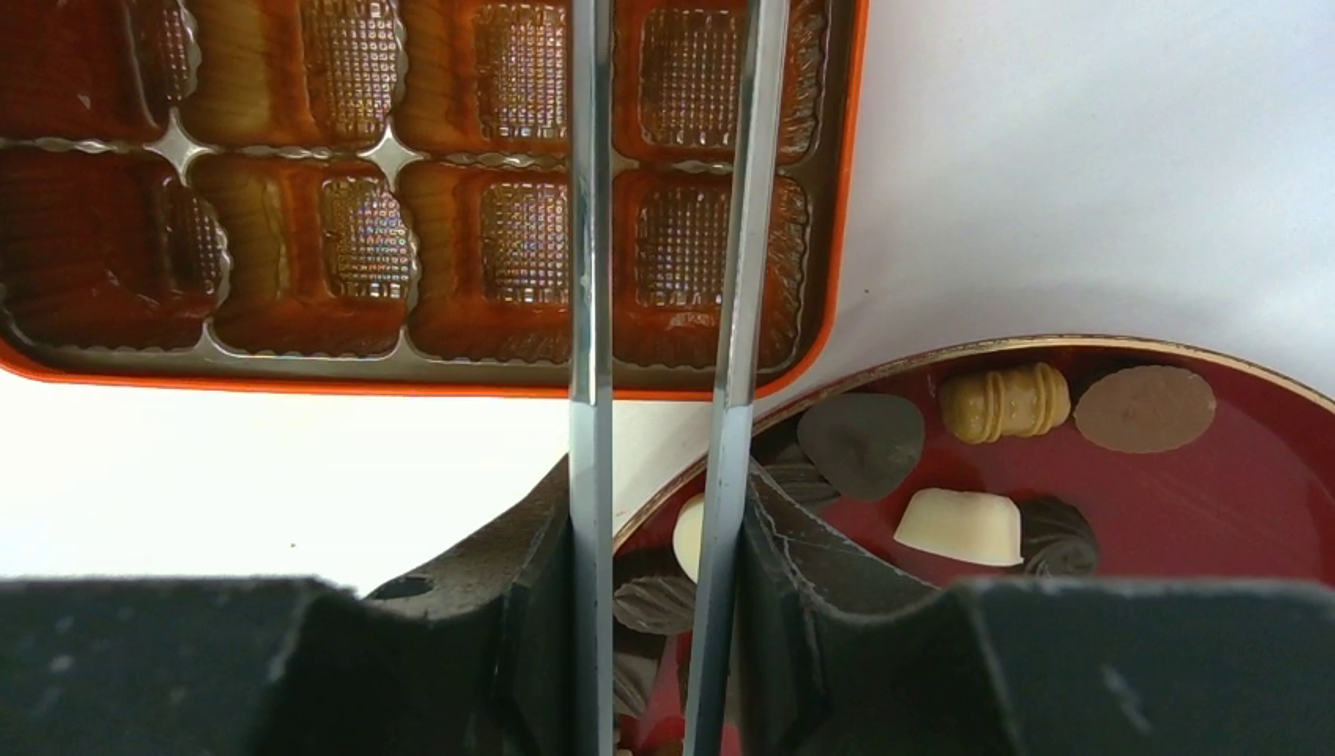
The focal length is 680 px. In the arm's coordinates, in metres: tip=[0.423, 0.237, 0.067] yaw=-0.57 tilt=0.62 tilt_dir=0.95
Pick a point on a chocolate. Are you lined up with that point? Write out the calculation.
Chocolate: pixel (860, 432)
Spot straight below the gripper: (651, 387)
Error right in the picture ≈ 0.056 m
Error up in the picture ≈ -0.007 m
Picture right, in the arm's axes = (cos(yaw), sin(yaw)) = (cos(-0.57), sin(-0.57)) = (0.842, -0.540)
Picture up, in the arm's axes = (-sin(yaw), cos(yaw)) = (0.540, 0.842)
Move = error right × picture right + error up × picture up = 0.056 × (0.842, -0.540) + (-0.007) × (0.540, 0.842) = (0.043, -0.036) m
Goal = tip + move = (0.423, 0.237) + (0.043, -0.036) = (0.466, 0.201) m
Distance to move = √(0.043² + (-0.036)²) = 0.056 m
Lined up (within 0.02 m)? 0.056 ≥ 0.02, so no
